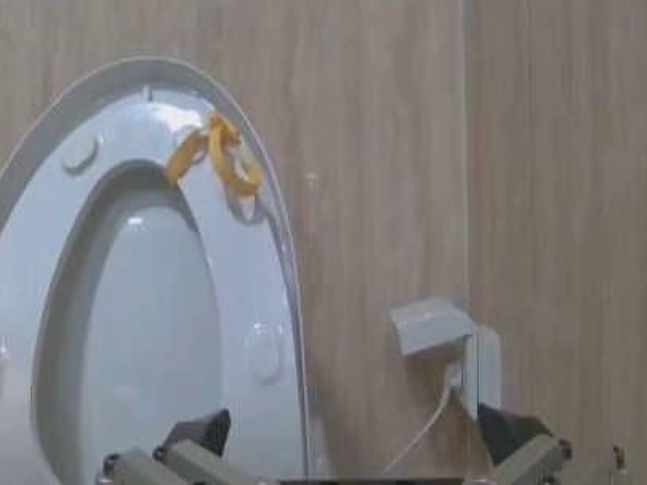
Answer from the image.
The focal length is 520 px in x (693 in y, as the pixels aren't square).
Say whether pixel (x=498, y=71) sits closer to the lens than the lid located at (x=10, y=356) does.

no

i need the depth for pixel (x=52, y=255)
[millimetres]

about 585 mm

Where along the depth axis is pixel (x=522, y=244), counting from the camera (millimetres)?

about 693 mm

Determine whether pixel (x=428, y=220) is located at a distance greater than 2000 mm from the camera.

no

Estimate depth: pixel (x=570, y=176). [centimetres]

about 56.1 cm

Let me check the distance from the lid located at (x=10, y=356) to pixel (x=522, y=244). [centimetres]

about 62.6 cm

